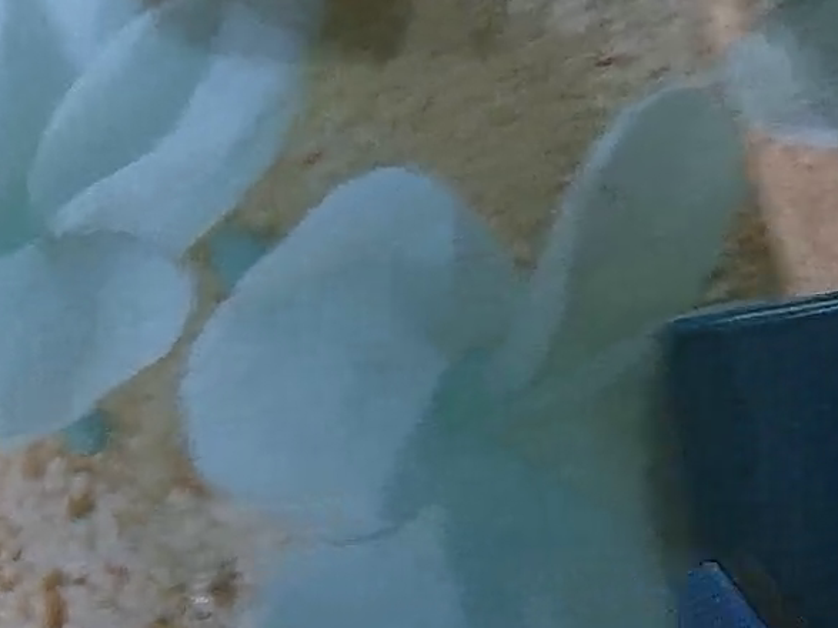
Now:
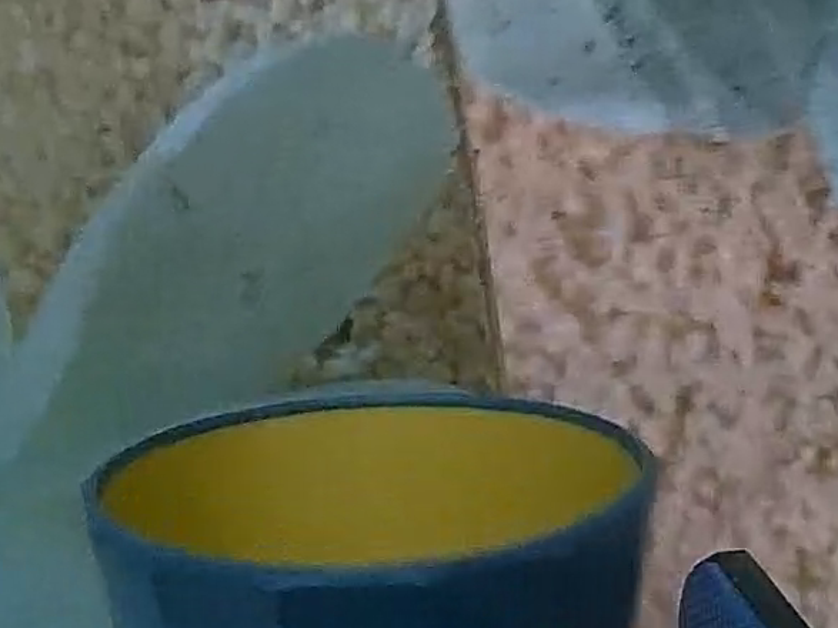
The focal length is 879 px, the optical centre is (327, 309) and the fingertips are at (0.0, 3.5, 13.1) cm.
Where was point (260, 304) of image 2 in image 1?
[668, 259]
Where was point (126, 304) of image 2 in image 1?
[593, 264]
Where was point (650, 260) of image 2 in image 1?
out of view
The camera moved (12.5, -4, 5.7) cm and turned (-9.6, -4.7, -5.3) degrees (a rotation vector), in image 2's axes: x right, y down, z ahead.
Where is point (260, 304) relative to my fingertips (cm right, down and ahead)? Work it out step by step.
Same point in image 1: (668, 259)
Lens distortion: large, but it mostly cancels out here
With the camera's turn undone = (668, 259) rotated by (9.6, 4.7, 5.3) degrees = (773, 141)
Shift in x = 773 - 260 = 513 px
Pixels from centre = 773 - 327 = 446 px
Depth = (focal length · move right - pixels from centre · move ahead) / shift = (879 · 12.5 - 446 · 5.7) / 513 = (10987.5 - 2542.2) / 513 = 8445.3 / 513 = 16.5 cm
Right of the camera = (x - centre x) · depth / focal length = (260 - 327) · 16.5 / 879 = -1.3 cm
Down from the camera = (y - centre y) · depth / focal length = (304 - 309) · 16.5 / 879 = -0.1 cm
Offset = (right, down, depth) - fingertips = (-1.3, -0.1, 16.5) - (0.0, 3.5, 13.1) = (-1.3, -3.6, 3.4) cm
Between the fingers? no
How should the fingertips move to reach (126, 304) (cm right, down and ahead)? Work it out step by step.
Same point in image 1: (593, 264)
Lens distortion: small
With the camera's turn undone = (593, 264) rotated by (9.6, 4.7, 5.3) degrees = (691, 140)
Shift in x = 691 - 126 = 565 px
Pixels from centre = 691 - 327 = 364 px
Depth = (focal length · move right - pixels from centre · move ahead) / shift = (879 · 12.5 - 364 · 5.7) / 565 = (10987.5 - 2074.8) / 565 = 8912.7 / 565 = 15.8 cm
Right of the camera = (x - centre x) · depth / focal length = (126 - 327) · 15.8 / 879 = -3.6 cm
Down from the camera = (y - centre y) · depth / focal length = (304 - 309) · 15.8 / 879 = -0.1 cm
Offset = (right, down, depth) - fingertips = (-3.6, -0.1, 15.8) - (0.0, 3.5, 13.1) = (-3.6, -3.6, 2.7) cm
Between the fingers? no
